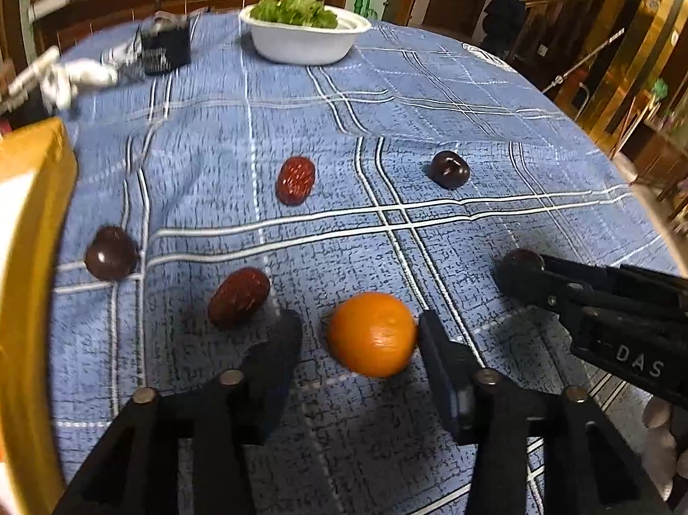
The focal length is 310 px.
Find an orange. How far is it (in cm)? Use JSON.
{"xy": [371, 334], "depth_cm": 10.7}
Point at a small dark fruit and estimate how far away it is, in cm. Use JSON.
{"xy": [110, 253], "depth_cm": 10.8}
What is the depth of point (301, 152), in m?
0.19
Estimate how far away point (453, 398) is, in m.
0.07
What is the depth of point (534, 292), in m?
0.14
